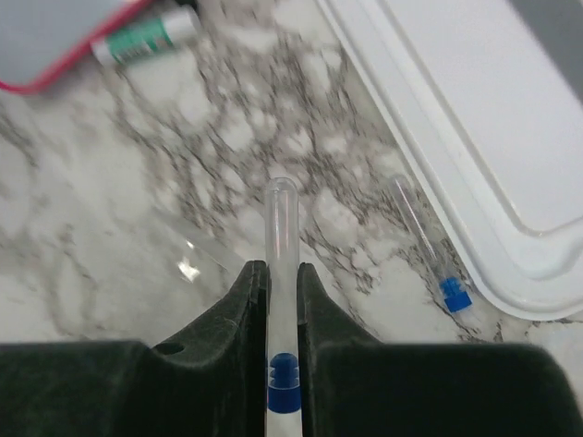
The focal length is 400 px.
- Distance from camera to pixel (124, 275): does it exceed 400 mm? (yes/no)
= no
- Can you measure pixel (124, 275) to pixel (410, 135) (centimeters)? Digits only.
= 21.1
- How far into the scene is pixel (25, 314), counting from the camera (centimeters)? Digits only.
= 29.7
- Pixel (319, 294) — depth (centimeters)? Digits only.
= 11.0
